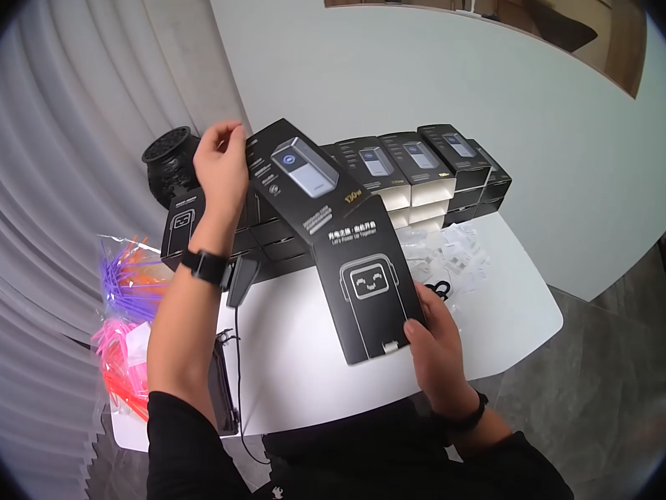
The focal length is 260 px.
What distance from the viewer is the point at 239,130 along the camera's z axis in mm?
295

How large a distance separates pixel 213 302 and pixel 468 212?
1.927ft

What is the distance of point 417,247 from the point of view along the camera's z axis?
57.5 cm

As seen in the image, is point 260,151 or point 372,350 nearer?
point 372,350

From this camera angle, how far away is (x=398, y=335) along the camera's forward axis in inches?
10.26

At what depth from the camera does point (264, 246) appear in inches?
19.06

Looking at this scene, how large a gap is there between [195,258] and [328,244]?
0.160 m

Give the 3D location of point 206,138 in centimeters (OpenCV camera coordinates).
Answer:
(-16.0, -14.2, 27.4)

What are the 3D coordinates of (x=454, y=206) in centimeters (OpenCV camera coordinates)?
(27.7, -9.9, 53.0)

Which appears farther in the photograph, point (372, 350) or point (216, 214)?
point (216, 214)

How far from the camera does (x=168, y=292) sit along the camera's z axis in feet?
0.874

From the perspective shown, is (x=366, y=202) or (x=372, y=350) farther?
(x=366, y=202)

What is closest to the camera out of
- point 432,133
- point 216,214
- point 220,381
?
point 216,214

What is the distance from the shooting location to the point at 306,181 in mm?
307

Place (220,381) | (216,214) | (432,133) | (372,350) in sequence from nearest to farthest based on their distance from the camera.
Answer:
(372,350) < (216,214) < (220,381) < (432,133)

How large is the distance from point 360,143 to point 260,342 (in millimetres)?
474

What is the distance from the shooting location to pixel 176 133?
0.986m

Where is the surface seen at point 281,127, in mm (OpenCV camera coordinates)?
(-73, -175, 333)

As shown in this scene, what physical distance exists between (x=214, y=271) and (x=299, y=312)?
0.861 ft

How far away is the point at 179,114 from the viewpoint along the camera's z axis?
41.55 inches

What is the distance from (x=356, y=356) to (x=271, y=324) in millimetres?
302

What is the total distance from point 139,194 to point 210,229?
3.568 ft

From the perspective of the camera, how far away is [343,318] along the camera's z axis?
26.6cm
